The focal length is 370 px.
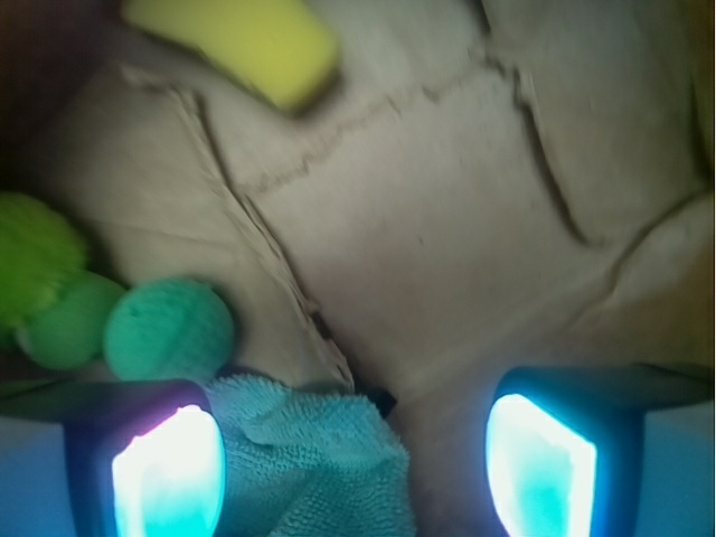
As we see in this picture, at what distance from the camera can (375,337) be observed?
165mm

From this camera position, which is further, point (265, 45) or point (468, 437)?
point (468, 437)

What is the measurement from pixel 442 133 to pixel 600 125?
64 millimetres

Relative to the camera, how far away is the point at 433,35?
144 millimetres

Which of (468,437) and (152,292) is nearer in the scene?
(152,292)

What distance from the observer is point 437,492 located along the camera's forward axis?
0.177 meters

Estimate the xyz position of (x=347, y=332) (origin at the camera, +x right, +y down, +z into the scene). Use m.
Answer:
(0.003, 0.027, 0.165)

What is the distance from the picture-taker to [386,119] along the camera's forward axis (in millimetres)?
150

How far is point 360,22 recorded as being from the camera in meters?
0.143

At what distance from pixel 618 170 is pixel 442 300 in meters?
0.089

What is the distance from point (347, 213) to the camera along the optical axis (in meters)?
0.156

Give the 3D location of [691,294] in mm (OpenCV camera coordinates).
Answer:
(150, 9, 143)

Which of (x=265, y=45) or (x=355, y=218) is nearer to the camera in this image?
(x=265, y=45)

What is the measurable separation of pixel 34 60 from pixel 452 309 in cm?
19.1

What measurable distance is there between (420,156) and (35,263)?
0.148m

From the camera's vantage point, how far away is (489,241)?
15.5cm

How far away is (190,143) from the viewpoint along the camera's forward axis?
0.476 feet

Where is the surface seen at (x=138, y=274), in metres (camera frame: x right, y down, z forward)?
(-0.089, 0.001, 0.159)

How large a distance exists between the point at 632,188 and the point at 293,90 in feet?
0.458

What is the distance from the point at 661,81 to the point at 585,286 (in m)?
0.090

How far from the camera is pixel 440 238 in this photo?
0.157m
